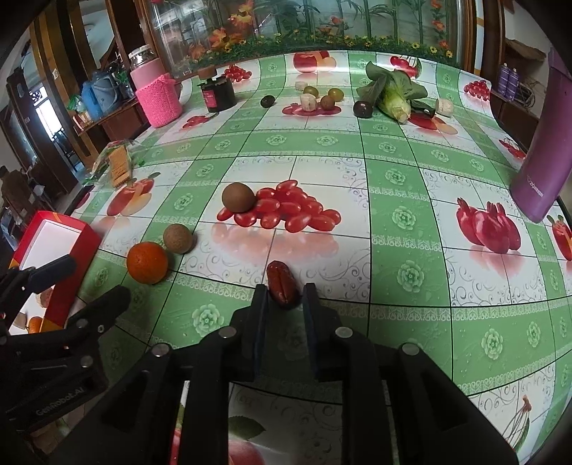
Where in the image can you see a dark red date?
(282,283)

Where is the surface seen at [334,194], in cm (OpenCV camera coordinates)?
(4.1, -3.4, 17.2)

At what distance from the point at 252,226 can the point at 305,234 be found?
0.040 m

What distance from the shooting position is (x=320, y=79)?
36.0 centimetres

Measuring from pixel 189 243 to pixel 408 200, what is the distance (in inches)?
6.94

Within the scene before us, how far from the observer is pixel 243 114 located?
12.08 inches

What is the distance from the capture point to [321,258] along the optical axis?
0.141 m

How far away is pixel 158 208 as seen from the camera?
198 mm

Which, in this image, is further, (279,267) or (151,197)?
(151,197)

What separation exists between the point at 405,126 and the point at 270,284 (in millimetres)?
267

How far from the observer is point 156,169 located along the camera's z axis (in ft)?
0.821

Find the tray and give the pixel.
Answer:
(84,247)

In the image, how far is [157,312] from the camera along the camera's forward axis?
13.2cm

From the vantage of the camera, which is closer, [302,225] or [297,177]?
[302,225]

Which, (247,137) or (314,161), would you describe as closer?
(314,161)

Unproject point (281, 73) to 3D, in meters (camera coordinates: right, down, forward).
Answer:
(-0.004, -0.350, 0.381)

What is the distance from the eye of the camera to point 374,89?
9.30 inches

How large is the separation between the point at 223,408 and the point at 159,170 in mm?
281

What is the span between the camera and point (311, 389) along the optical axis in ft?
0.310

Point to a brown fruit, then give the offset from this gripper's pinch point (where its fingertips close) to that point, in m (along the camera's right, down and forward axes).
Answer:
(238, 197), offset (-0.035, -0.065, 0.031)

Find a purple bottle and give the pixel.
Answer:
(540, 172)
